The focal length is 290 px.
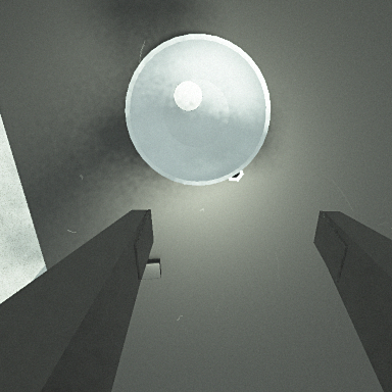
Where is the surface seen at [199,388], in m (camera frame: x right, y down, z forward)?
(0.004, 0.215, 0.318)

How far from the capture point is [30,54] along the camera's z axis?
0.212 metres

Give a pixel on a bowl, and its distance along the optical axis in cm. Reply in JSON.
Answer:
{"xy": [207, 128], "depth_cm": 23.1}

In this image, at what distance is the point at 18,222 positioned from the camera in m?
1.104

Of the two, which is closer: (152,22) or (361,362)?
(152,22)

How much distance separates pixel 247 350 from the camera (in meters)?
0.307

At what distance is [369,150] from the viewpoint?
0.248 m

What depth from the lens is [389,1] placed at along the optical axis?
214mm

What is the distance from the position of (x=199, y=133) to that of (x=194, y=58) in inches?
2.15

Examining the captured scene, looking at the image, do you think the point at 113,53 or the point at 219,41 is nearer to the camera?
the point at 219,41

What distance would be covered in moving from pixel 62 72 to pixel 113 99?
40mm

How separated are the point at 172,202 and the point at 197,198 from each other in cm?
2.3

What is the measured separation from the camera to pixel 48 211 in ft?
0.814

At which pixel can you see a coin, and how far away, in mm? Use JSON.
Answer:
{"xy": [188, 95], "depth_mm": 220}

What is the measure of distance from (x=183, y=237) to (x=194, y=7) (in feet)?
0.604

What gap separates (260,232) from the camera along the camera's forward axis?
0.265 metres

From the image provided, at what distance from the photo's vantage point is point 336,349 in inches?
12.36

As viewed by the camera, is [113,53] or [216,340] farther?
[216,340]

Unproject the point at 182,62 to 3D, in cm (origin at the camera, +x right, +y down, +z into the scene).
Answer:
(-1.0, -9.6, 20.6)
